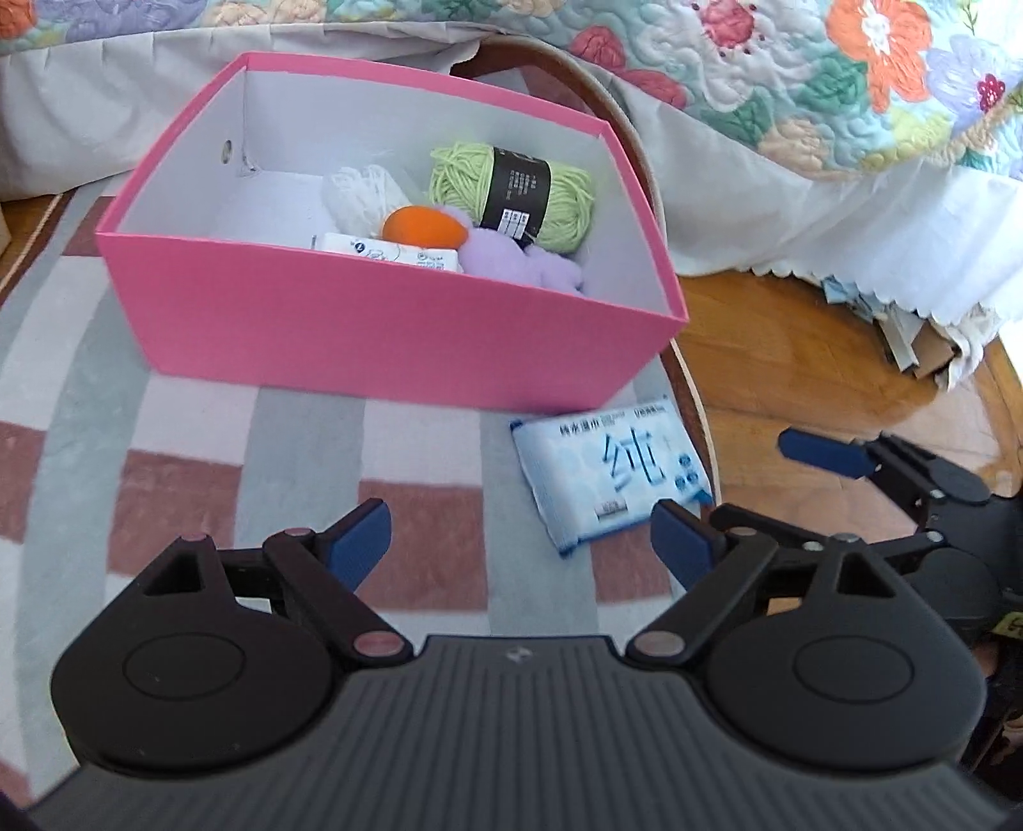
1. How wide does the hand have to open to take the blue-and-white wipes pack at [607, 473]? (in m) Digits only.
0.074
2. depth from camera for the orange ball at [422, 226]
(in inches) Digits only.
10.8
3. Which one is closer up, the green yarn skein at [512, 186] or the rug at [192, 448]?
rug
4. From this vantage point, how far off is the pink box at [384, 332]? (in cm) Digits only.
21.2
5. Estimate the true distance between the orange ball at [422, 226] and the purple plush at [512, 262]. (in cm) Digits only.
6.4
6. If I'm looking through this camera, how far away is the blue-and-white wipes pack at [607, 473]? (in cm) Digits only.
27.7
